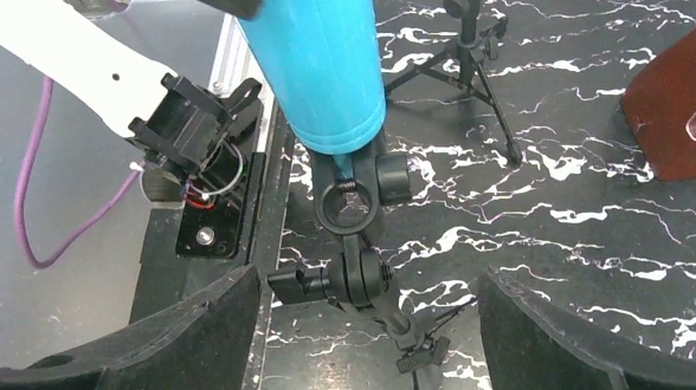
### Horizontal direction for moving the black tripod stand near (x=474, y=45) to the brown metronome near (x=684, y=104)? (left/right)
right

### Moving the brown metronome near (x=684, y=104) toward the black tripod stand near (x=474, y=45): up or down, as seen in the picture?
up

